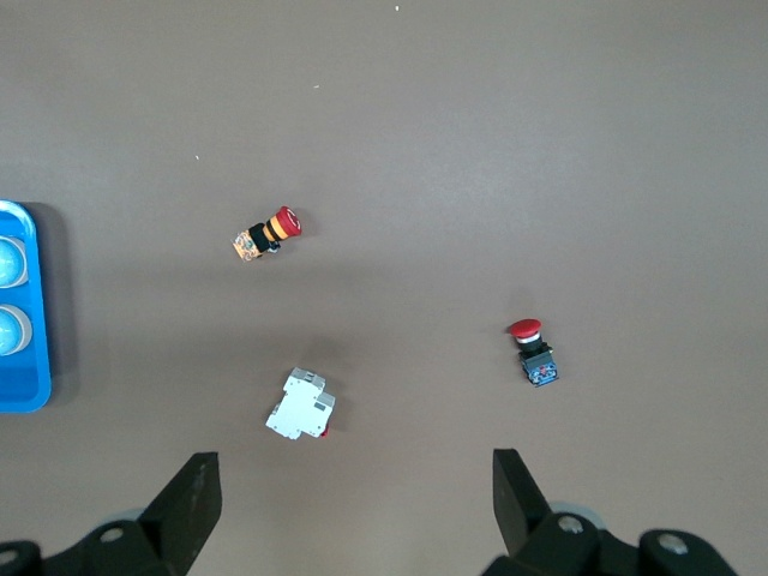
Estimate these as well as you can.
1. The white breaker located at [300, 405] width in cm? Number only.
6.1
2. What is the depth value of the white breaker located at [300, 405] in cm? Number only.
56.6
